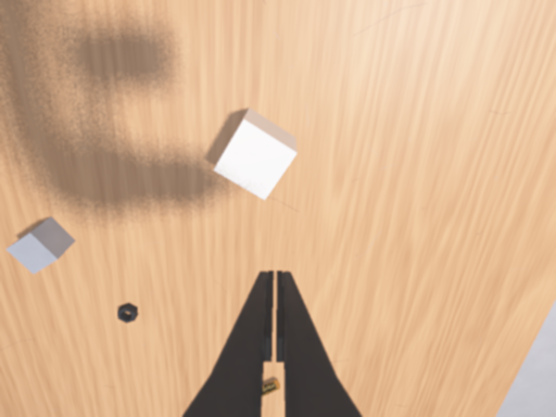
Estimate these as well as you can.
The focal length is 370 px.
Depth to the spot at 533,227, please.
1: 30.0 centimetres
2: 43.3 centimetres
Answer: 1: 30.0 centimetres
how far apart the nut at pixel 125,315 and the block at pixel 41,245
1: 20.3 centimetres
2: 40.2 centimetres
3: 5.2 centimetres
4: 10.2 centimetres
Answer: 4: 10.2 centimetres
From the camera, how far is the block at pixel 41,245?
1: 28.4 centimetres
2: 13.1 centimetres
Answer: 1: 28.4 centimetres
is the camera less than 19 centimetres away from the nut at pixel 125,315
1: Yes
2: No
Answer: 2: No
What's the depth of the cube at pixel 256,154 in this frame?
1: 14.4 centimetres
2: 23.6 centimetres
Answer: 2: 23.6 centimetres
